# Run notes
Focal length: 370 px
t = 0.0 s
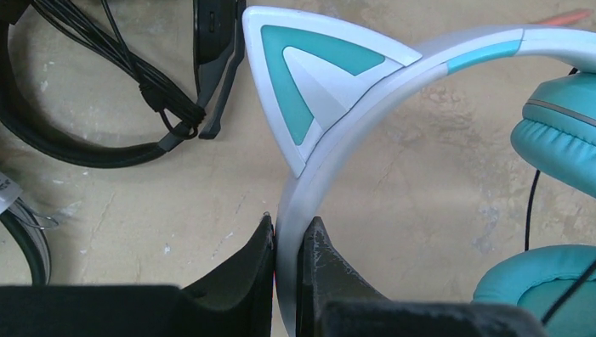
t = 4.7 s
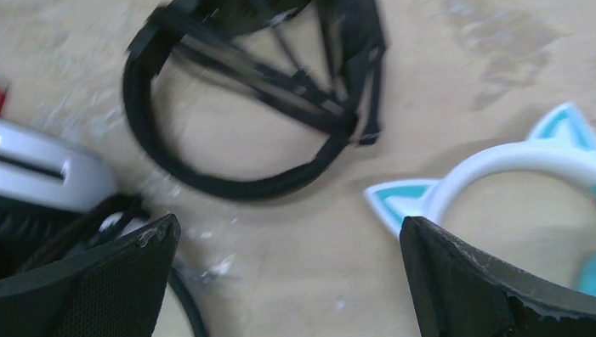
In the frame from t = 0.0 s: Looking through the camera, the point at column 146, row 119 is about thirty-one centimetres away.
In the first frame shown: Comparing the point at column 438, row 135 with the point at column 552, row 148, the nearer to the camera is the point at column 552, row 148.
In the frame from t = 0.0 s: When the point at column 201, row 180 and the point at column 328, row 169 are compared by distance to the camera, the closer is the point at column 328, row 169.
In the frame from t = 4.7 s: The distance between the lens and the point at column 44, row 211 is seventeen centimetres.
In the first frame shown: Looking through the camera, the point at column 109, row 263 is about thirty-one centimetres away.
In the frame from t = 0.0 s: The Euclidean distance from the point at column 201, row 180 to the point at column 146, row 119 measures seven centimetres.
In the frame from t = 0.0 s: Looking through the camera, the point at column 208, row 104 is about thirty-one centimetres away.
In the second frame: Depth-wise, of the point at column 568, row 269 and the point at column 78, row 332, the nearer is the point at column 78, row 332.
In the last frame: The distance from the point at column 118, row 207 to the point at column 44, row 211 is three centimetres.
